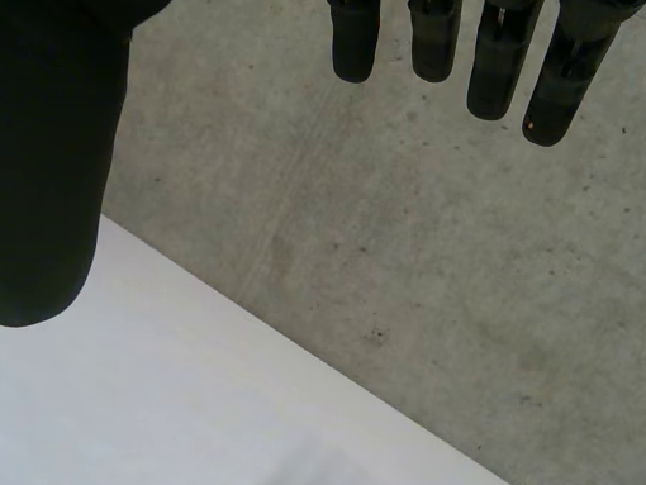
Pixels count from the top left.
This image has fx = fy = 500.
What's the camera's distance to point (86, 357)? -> 0.463 m
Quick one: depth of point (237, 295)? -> 0.756 m
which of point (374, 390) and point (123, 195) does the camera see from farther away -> point (123, 195)
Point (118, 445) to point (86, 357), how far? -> 0.112 m
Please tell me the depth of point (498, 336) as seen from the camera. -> 0.628 m
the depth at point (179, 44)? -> 0.769 m
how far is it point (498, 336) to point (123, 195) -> 0.613 m
